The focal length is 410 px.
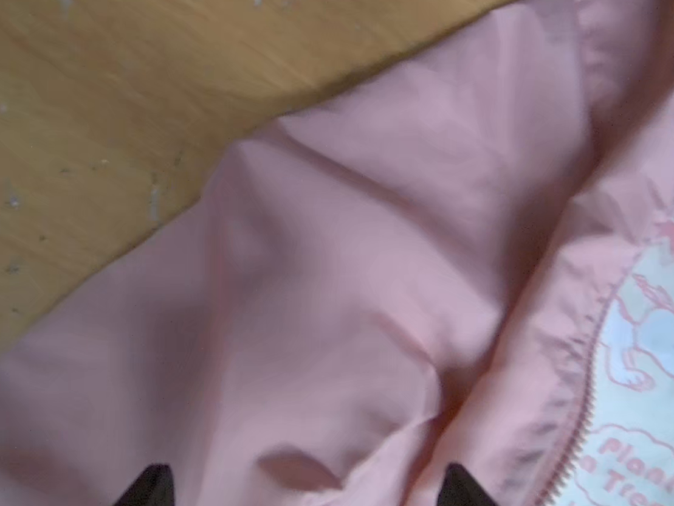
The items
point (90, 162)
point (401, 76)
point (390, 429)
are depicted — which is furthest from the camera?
point (401, 76)

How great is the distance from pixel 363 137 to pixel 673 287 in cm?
15.0

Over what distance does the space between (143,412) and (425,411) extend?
0.11 meters

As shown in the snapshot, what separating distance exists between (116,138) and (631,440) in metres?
0.24

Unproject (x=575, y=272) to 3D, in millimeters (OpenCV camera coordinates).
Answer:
(95, 8, 175)

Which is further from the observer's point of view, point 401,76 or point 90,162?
point 401,76

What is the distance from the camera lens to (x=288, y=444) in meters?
0.15

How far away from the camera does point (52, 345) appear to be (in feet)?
0.42

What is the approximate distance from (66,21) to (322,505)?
193 mm

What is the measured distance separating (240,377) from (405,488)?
8.2 cm

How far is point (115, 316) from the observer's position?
0.14 metres

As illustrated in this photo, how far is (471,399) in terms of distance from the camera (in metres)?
0.17

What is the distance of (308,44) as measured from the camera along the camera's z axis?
0.598 ft

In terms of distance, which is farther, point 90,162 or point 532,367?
point 532,367

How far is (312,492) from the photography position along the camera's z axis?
14.7cm

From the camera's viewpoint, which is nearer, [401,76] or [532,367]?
[532,367]

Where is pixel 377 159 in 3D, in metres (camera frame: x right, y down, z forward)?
(0.017, -0.037, 0.178)

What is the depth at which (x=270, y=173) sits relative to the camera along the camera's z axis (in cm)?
14.9

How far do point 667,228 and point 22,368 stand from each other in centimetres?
26.5

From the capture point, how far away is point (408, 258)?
0.557 ft

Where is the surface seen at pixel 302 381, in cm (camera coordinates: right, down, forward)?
(-1.4, 4.7, 15.9)

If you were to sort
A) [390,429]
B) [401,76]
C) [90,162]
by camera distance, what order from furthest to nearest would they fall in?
[401,76] > [390,429] > [90,162]

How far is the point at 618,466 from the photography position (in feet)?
0.62
